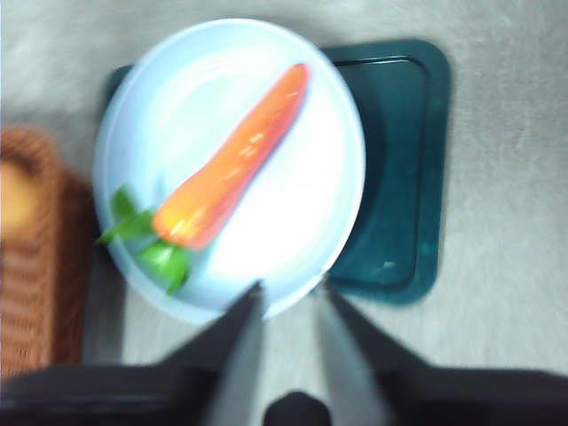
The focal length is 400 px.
Question: Give me the range from the camera to the point at <27, 339>.
1. 15.7 cm
2. 34.4 cm
3. 165.5 cm
4. 75.4 cm
Answer: 2.

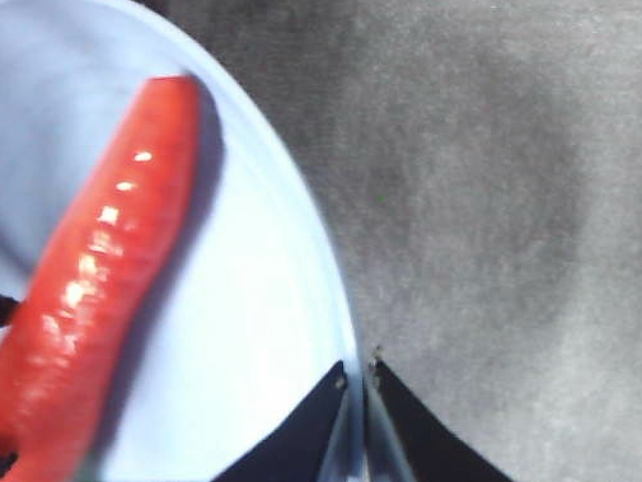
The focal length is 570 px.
Question: Give me the range from the camera to the point at <201, 384>.
1. 17.1 cm
2. 10.5 cm
Answer: 1.

